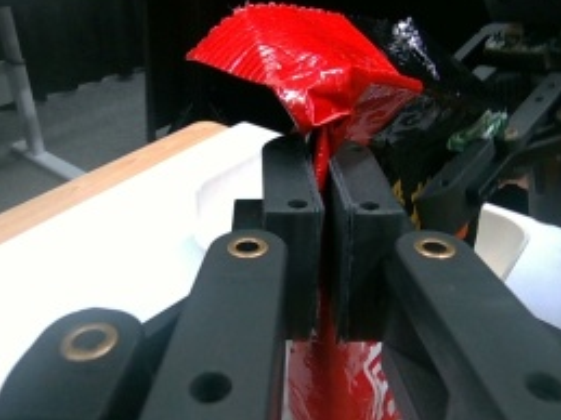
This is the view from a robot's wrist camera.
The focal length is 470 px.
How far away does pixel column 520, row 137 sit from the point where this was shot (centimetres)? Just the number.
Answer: 17.3
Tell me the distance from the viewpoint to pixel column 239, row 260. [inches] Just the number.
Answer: 2.8
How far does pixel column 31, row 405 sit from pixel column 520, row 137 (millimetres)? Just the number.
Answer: 176
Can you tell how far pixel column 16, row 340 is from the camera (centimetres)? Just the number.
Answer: 35.3
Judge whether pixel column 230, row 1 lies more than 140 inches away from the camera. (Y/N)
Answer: N
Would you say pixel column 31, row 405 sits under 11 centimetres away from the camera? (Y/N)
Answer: Y
